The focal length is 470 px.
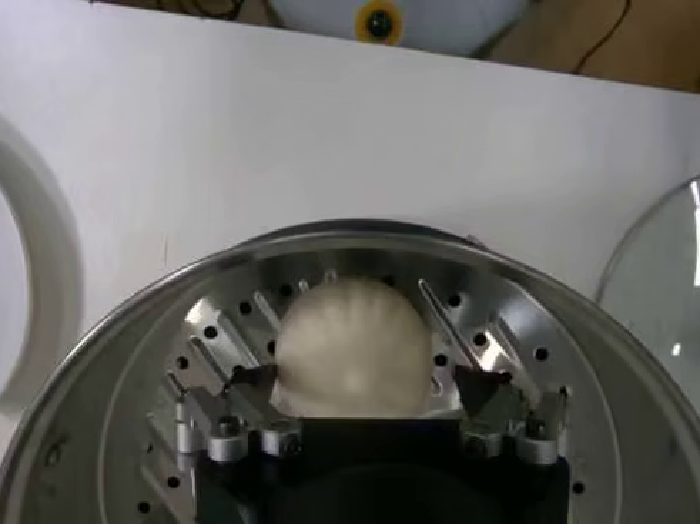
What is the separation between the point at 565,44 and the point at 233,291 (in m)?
1.092

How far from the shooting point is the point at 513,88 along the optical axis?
0.371 m

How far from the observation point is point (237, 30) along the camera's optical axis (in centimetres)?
36.5

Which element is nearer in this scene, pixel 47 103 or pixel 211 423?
pixel 211 423

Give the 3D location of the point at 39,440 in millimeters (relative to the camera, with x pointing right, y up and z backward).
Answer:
(-123, -71, -181)

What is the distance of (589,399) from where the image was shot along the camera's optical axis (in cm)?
24.5

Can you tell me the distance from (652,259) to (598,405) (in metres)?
0.196

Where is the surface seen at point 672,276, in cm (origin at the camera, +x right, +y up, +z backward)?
(26.4, -1.2, -38.2)

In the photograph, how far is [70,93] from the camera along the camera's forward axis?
1.212 ft

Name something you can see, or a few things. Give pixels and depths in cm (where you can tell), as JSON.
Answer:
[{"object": "baozi", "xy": [354, 342], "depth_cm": 19.9}, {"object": "steamer", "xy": [97, 373]}]

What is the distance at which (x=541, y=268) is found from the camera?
383 mm

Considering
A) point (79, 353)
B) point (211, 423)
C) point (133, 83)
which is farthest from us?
point (133, 83)

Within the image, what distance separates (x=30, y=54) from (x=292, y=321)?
0.334 m

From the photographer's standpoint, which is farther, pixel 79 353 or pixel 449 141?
pixel 449 141

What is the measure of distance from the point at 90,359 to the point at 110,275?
0.767ft

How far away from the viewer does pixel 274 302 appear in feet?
0.796

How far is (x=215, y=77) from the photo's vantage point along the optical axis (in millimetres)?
368

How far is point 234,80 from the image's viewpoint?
369 mm
